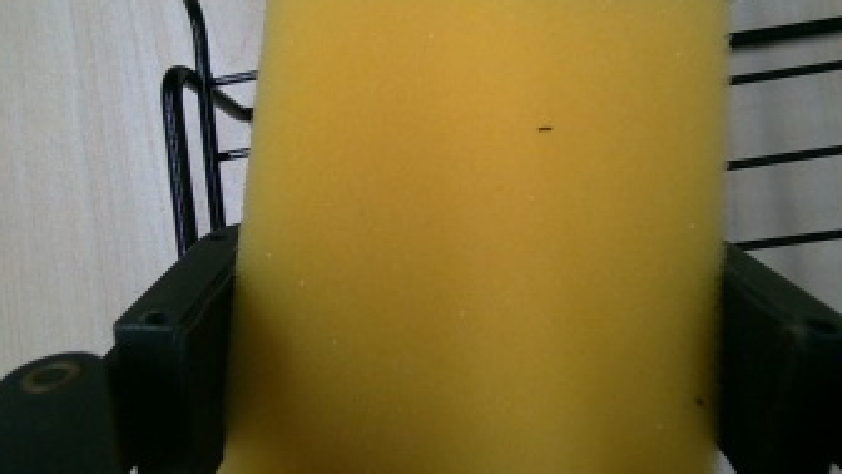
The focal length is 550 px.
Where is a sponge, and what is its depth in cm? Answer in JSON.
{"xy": [474, 239], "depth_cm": 7.4}
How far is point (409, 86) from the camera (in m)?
0.07
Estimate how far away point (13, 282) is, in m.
0.16
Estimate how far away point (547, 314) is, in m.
0.07
